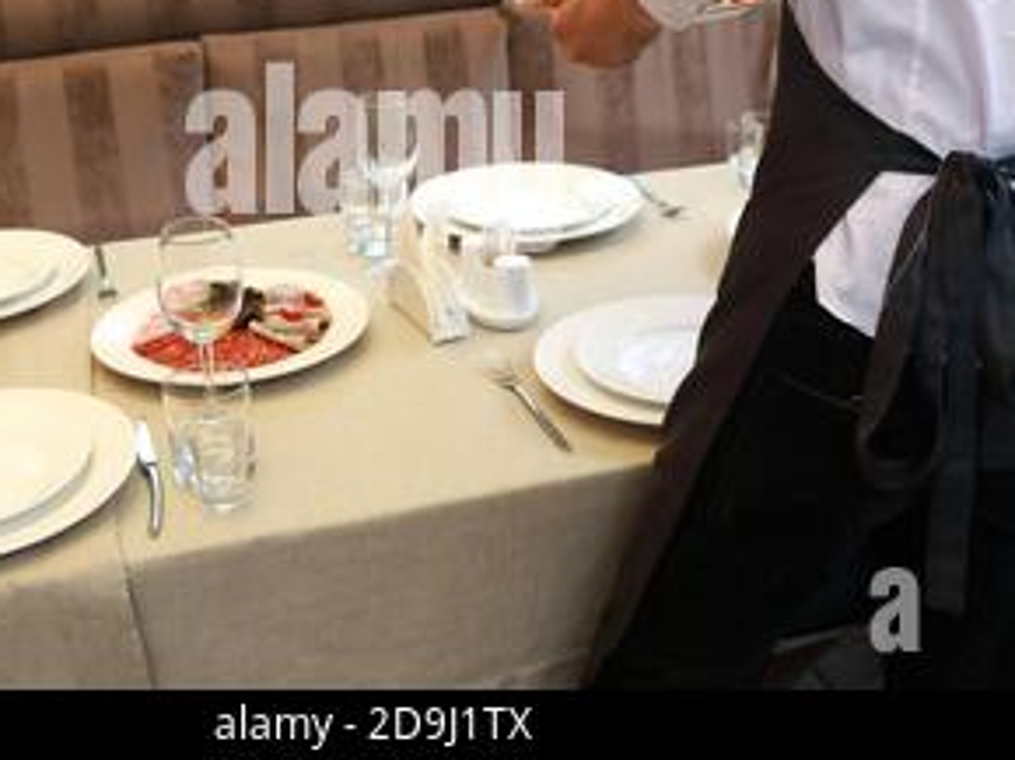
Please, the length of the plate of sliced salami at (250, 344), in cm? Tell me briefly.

Around 29 cm, longest side.

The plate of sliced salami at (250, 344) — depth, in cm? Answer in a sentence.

Its depth is about 223 cm.

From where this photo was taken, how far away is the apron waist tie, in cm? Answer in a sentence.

The apron waist tie sits about 186 cm away.

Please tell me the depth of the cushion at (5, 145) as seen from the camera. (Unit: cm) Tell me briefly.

339 cm, roughly.

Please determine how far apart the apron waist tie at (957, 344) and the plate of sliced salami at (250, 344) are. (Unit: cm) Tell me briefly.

About 73 cm apart.

